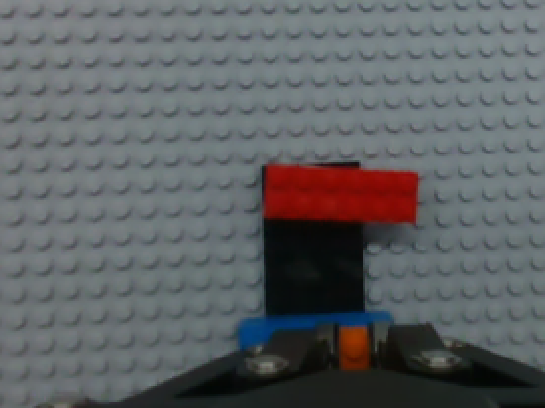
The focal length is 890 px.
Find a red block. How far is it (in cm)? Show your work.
Location: (312, 193)
Opposite edges: (264, 192), (416, 196)
Size in pixels = sqrt((416 - 264)**2 + (196 - 192)**2) = 152 px
Real size ~ 4.8 cm
Distance = focal length * real size / size in pixels = 890 * 4.8 / 152 = 28.1 cm
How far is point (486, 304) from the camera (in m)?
0.300
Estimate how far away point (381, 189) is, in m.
0.279
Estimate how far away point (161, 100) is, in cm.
28.4
